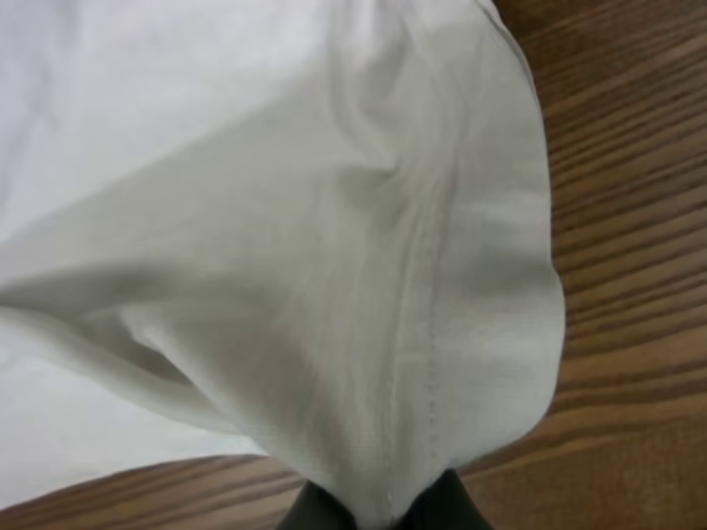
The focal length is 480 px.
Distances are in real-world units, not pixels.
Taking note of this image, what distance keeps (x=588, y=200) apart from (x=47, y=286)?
0.261m

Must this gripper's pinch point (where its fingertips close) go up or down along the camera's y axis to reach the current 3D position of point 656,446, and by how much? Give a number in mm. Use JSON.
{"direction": "down", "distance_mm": 48}

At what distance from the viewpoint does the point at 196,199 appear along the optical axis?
22.1cm

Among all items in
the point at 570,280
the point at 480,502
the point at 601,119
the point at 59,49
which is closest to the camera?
the point at 601,119

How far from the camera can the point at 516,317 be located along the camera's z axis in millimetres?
195

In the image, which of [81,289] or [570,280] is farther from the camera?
[81,289]

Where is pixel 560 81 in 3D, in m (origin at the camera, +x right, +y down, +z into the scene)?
(0.077, -0.068, 0.170)

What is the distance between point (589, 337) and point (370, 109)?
0.433 feet

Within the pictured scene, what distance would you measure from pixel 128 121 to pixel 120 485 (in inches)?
8.26

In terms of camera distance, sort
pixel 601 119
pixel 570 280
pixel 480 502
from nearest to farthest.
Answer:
pixel 601 119
pixel 570 280
pixel 480 502

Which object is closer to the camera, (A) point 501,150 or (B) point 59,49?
(A) point 501,150

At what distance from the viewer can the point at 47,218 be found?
0.807 ft

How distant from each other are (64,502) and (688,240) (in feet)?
1.217

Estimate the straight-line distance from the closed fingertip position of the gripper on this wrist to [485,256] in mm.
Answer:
113

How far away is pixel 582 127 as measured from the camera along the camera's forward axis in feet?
0.567

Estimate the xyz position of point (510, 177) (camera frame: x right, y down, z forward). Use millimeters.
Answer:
(61, -34, 181)

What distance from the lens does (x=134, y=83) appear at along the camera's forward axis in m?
0.209

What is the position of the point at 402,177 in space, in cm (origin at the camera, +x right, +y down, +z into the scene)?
(2.0, -3.5, 19.0)

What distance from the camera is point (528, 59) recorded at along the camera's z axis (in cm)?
17.1

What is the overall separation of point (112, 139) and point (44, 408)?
0.160 metres

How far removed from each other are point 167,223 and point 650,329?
0.218 meters

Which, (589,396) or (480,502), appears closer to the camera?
(589,396)

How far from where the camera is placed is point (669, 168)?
0.170m

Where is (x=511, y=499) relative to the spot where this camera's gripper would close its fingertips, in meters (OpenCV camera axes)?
(0.072, 0.082, 0.137)

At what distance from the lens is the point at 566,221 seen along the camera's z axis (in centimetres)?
18.5

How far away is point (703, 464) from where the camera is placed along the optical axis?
20.2 cm

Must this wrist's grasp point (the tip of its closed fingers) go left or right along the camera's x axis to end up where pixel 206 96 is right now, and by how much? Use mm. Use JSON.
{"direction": "left", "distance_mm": 68}
